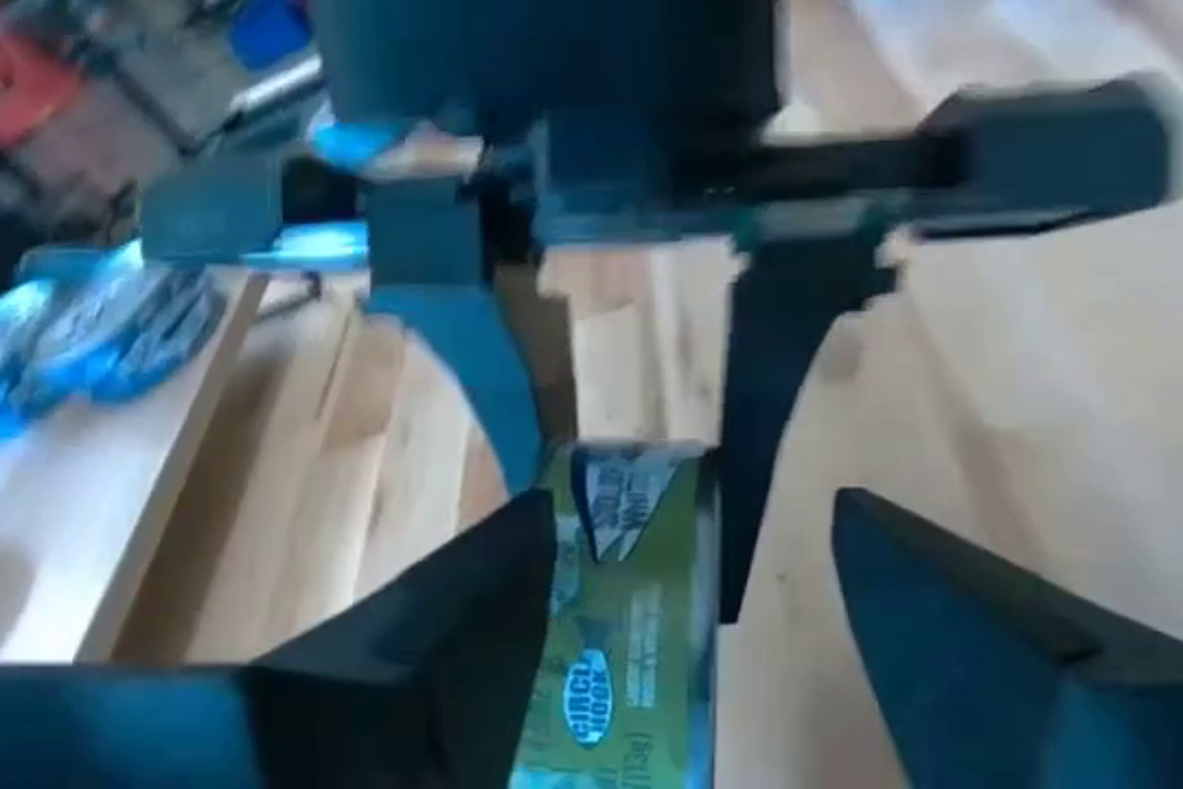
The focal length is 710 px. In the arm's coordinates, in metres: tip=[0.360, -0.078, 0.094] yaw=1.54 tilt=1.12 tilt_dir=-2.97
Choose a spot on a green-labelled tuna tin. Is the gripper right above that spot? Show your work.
Green-labelled tuna tin: pixel (621, 713)
Spot straight below the gripper: (711, 537)
Offset right in the picture ≈ -0.015 m
Offset up in the picture ≈ -0.024 m
Picture right, in the arm's axes = (cos(yaw), sin(yaw)) = (cos(1.54), sin(1.54)) = (0.031, 1.000)
Picture up, in the arm's axes = (-sin(yaw), cos(yaw)) = (-1.000, 0.031)
Move = offset right · picture right + offset up · picture up = -0.015 · (0.031, 1.000) + (-0.024) · (-1.000, 0.031) = (0.024, -0.016) m
Target = tip + move = (0.360, -0.078) + (0.024, -0.016) = (0.384, -0.094) m
Distance to move = √(0.024² + (-0.016)²) = 0.029 m
Lined up (within 0.02 m)? 0.029 ≥ 0.02, so no
